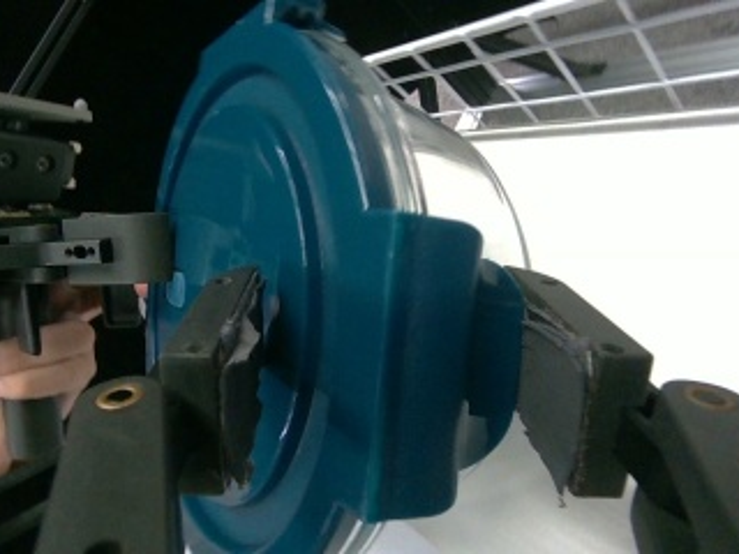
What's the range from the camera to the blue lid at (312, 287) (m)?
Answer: about 0.090 m
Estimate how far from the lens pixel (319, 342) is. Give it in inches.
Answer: about 3.6 in
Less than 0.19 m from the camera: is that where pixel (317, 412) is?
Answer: yes
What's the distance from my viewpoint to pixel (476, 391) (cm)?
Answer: about 9.0 cm
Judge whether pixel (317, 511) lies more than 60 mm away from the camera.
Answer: yes
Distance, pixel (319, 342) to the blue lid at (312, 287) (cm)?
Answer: about 1.0 cm
